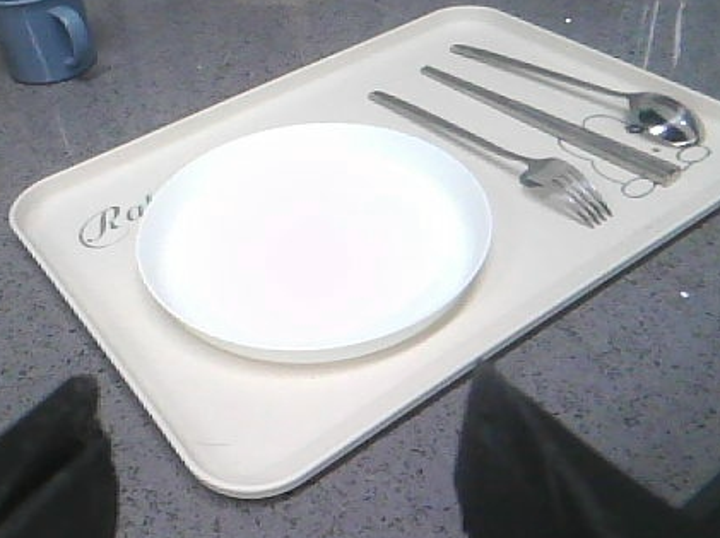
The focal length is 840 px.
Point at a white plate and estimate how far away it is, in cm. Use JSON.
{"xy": [305, 241], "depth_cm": 45.0}
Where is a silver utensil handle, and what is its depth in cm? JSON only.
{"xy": [606, 147], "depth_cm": 49.0}
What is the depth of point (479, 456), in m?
0.107
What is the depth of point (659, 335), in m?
0.381
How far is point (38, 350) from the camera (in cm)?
41.4
